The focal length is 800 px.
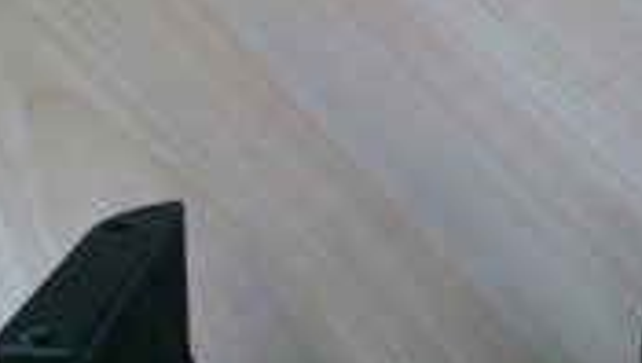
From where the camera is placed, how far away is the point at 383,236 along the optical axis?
0.129 m

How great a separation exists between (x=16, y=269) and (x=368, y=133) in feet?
0.210

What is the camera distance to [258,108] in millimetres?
145

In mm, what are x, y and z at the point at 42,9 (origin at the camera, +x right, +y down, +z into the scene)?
(-56, -35, 163)

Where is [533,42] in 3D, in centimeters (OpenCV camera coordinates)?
(3.9, -2.5, 14.5)

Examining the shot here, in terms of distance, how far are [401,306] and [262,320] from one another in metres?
0.022

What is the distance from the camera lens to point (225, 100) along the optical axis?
0.481 ft

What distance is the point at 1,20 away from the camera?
0.163m

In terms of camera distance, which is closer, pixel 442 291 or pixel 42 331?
pixel 42 331

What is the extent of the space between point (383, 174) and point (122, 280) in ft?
0.214

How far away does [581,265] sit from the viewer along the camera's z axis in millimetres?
123

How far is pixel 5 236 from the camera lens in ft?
0.453

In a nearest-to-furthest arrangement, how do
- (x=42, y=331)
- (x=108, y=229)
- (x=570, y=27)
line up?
(x=42, y=331) → (x=108, y=229) → (x=570, y=27)

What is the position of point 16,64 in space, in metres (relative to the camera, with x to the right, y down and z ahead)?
(-0.059, -0.023, 0.157)

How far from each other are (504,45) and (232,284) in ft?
0.214

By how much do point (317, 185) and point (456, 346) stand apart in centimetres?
3.6

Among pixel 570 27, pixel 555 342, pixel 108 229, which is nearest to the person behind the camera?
pixel 108 229

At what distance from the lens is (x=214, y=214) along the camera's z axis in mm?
135

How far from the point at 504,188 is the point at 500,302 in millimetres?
20

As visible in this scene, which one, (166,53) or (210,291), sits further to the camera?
(166,53)

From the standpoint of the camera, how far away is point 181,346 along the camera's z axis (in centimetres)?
10.3

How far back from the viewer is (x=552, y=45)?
0.472 ft
